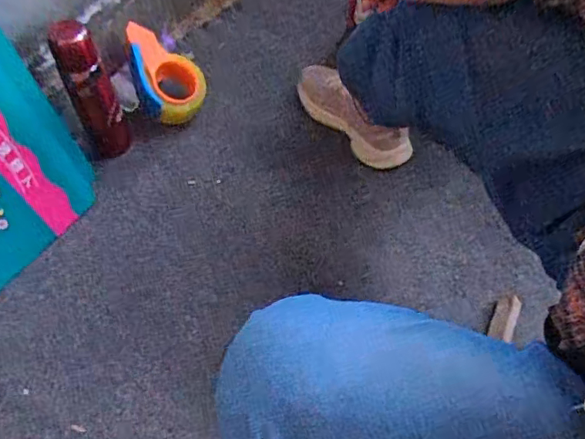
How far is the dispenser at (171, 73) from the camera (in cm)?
90.9
